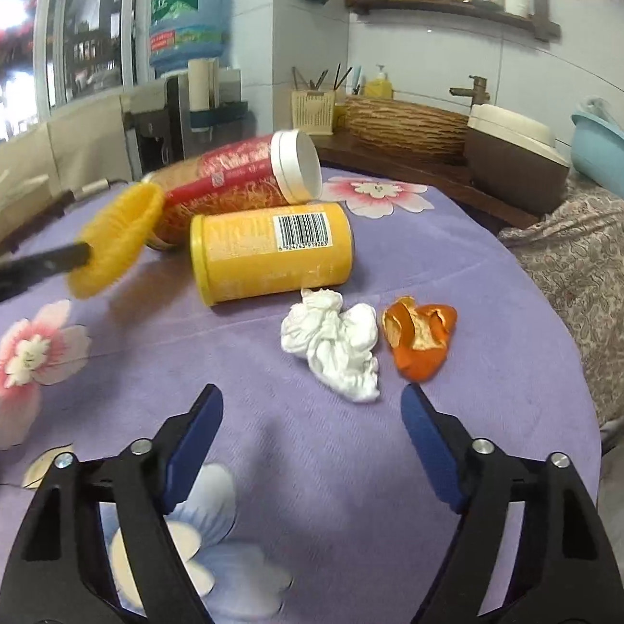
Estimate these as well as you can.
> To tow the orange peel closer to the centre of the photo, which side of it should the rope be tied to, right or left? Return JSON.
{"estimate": "left"}
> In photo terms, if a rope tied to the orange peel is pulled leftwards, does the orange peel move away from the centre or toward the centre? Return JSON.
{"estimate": "toward the centre"}
